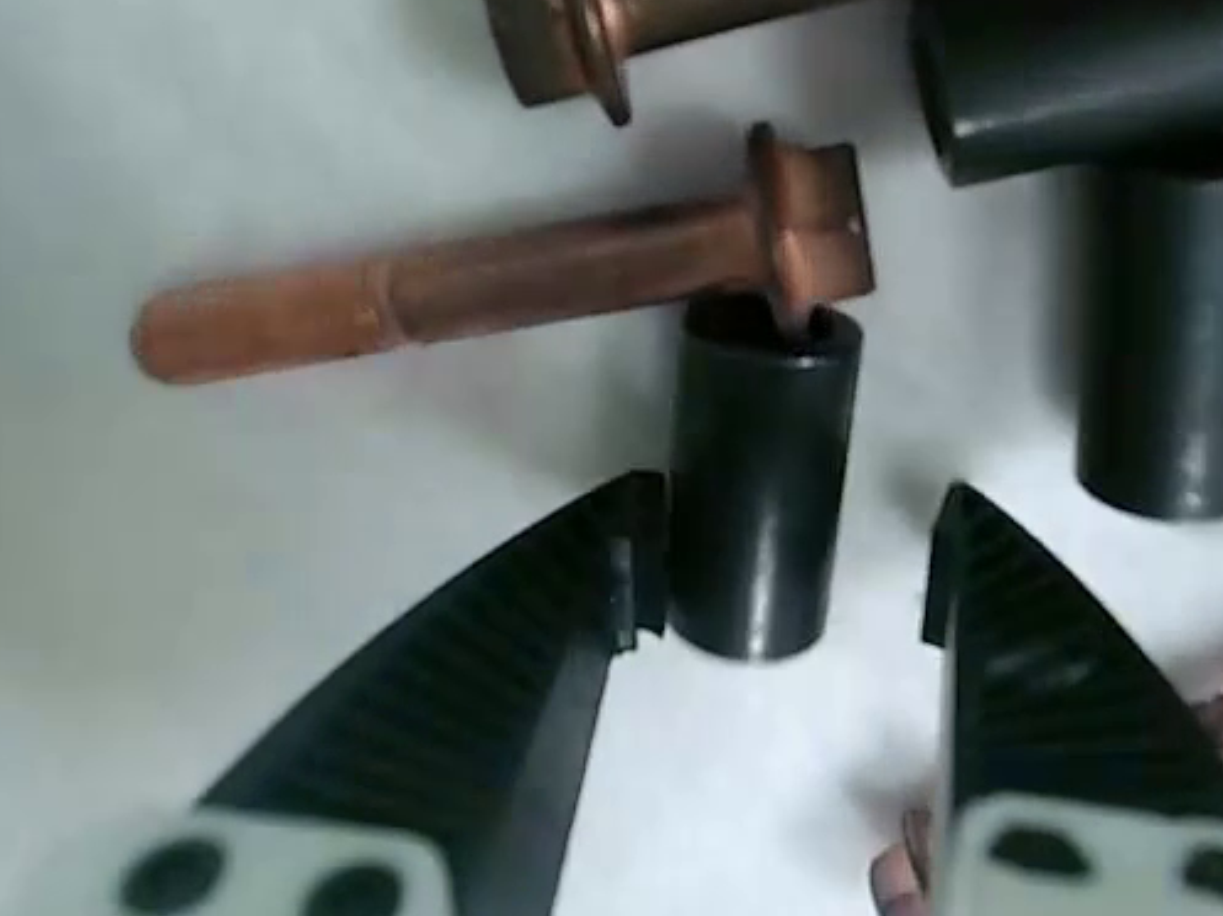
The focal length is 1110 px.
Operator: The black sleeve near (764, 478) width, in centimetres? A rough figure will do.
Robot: 2 cm
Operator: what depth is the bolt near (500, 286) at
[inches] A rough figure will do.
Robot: 5 in
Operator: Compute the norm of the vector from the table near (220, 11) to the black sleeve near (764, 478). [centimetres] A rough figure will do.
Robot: 9 cm
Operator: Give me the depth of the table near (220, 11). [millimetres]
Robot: 138 mm
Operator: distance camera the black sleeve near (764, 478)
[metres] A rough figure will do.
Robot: 0.13 m
